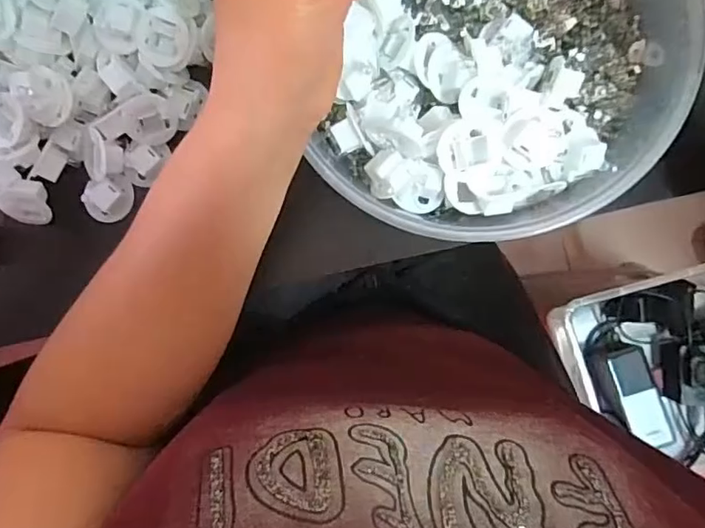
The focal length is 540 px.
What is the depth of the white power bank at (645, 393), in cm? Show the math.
Edges: (629, 346), (668, 454)
Actual span ≈ 14.7 cm
Apparent span = √((668 - 629)² + (454 - 346)²) = 115 px
Distance from the camera = focal length · actual span / apparent span = 540 · 14.7 / 115 = 69.0 cm
